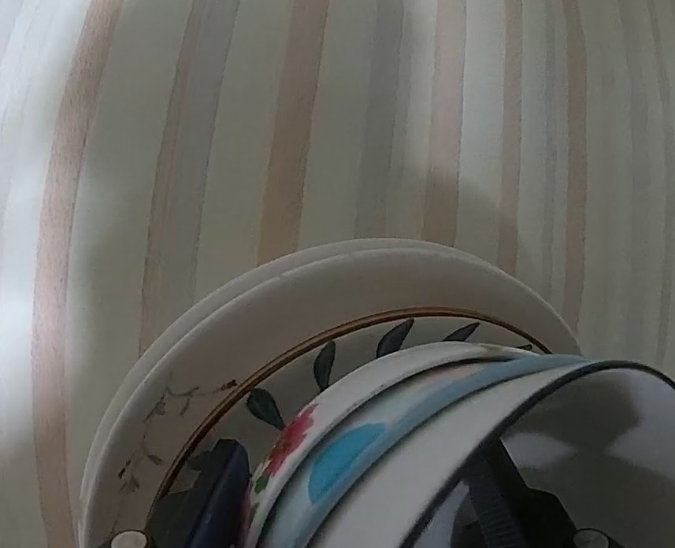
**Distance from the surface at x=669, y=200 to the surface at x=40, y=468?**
~369 millimeters

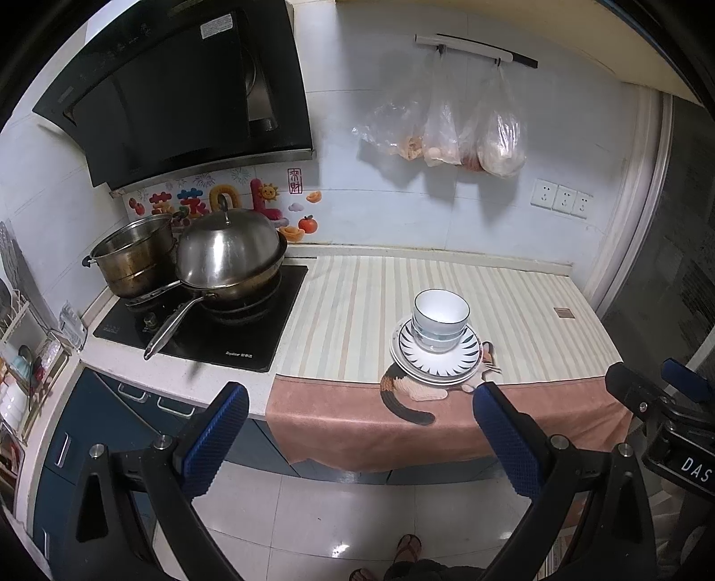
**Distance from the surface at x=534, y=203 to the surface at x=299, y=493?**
~1407 millimeters

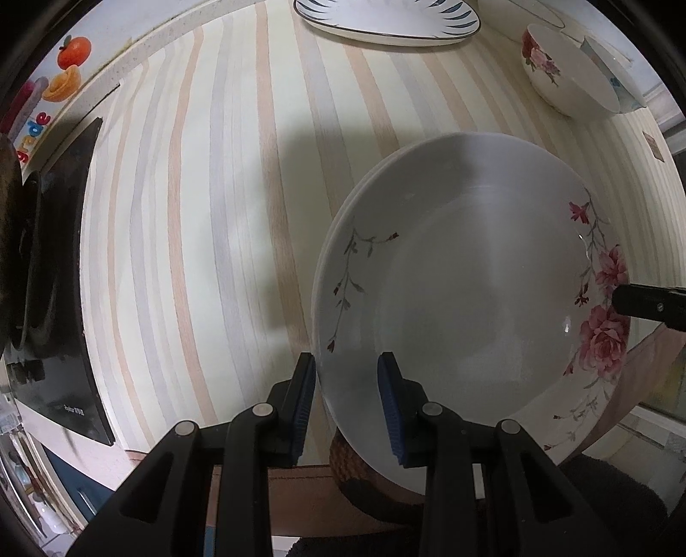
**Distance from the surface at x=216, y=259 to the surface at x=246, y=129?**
~120 millimeters

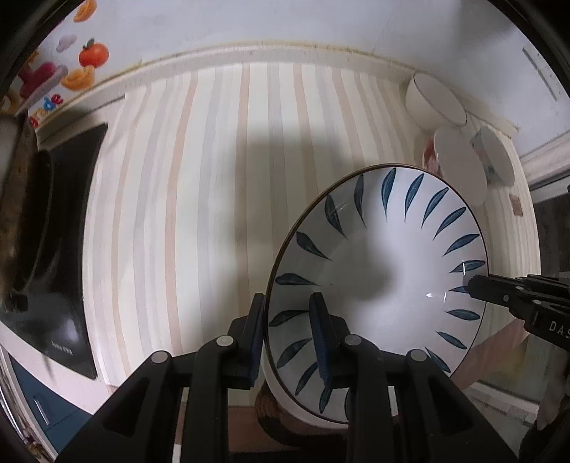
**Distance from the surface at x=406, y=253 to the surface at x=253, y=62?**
~339 millimeters

